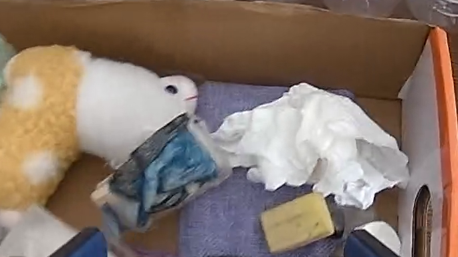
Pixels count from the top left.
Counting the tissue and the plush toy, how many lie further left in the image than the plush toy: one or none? none
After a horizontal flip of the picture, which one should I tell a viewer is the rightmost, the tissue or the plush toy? the plush toy
